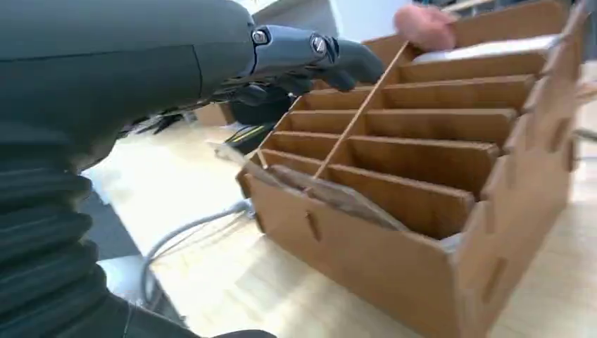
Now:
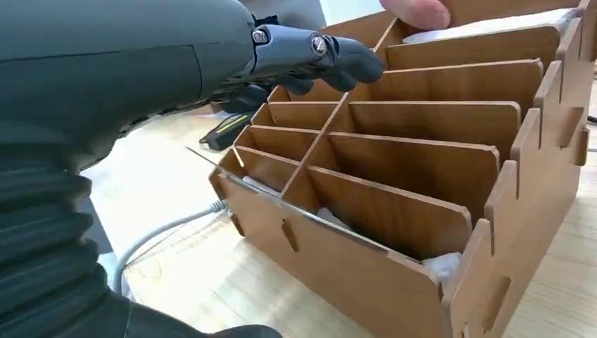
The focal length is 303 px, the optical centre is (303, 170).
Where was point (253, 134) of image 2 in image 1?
[275, 139]
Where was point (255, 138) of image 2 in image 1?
[278, 143]
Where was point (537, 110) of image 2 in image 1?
[527, 117]
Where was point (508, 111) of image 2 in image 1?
[506, 115]
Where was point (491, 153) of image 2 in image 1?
[491, 148]
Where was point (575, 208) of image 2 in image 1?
[572, 209]
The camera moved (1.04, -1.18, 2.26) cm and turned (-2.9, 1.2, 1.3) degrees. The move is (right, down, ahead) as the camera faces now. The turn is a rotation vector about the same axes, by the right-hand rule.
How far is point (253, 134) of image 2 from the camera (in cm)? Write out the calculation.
In image 1: (275, 139)
Lens distortion: small
Corrected for the turn = (275, 139) rotated by (2.9, -1.2, -1.3) degrees = (268, 124)
Parallax in x = 268 - 253 = 15 px
Pixels from centre = 268 - 303 = -35 px
Depth = (focal length · move right - pixels from centre · move ahead) / parallax = (303 · 1.04 - (-35) · 2.26) / 15 = (315.12 - (-79.1)) / 15 = 394.22 / 15 = 26.3 cm
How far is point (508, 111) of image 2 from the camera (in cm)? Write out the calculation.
In image 1: (506, 115)
Lens distortion: small
Corrected for the turn = (506, 115) rotated by (2.9, -1.2, -1.3) degrees = (498, 95)
Parallax in y = 95 - 111 = -16 px
Pixels from centre = 95 - 170 = -75 px
Depth = (focal length · move down - pixels from centre · move ahead) / parallax = (303 · (-1.18) - (-75) · 2.26) / (-16) = (-357.54 - (-169.5)) / (-16) = -188.04 / (-16) = 11.8 cm
